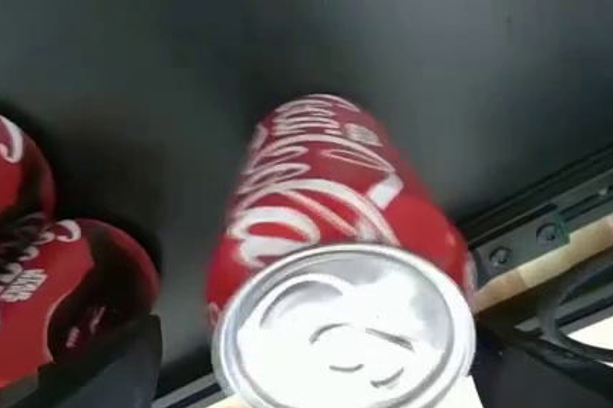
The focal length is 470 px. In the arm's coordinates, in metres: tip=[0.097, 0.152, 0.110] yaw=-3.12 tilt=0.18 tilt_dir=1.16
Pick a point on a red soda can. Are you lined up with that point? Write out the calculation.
Red soda can: at (340, 285)
Where the gripper would land: (315, 336)
Offset right in the picture ≈ 0.003 m
Offset up in the picture ≈ 0.020 m
Picture right, in the arm's axes = (cos(yaw), sin(yaw)) = (cos(-3.12), sin(-3.12)) = (-1.000, -0.022)
Picture up, in the arm's axes = (-sin(yaw), cos(yaw)) = (0.022, -1.000)
Move = offset right × picture right + offset up × picture up = 0.003 × (-1.000, -0.022) + 0.020 × (0.022, -1.000) = (-0.003, -0.020) m
Goal = tip + move = (0.097, 0.152) + (-0.003, -0.020) = (0.094, 0.132) m
Distance to move = √((-0.003)² + (-0.020)²) = 0.02022 m
Lined up (within 0.02 m)? 0.02022 ≥ 0.02, so no
